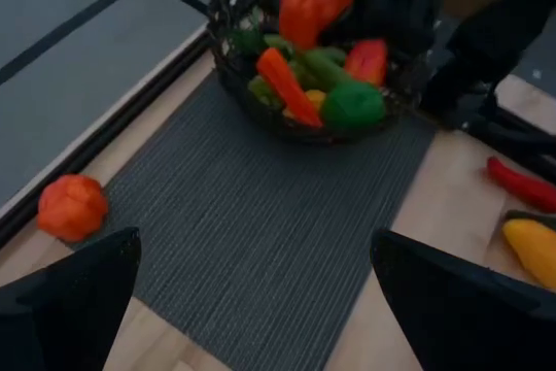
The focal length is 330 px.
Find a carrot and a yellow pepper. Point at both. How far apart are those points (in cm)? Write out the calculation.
Carrot: at (274, 70), depth: about 42.9 cm
Yellow pepper: at (532, 238), depth: about 44.5 cm
Gap in the image plane: about 41.4 cm
Depth gap = 44.5 - 42.9 = 1.6 cm
Distance = sqrt(gap in the image plane^2 + depth gap^2) = sqrt(41.4^2 + 1.6^2) = 41.4 cm
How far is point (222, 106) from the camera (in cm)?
51.5
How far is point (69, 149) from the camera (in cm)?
44.7
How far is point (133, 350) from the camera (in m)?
0.376
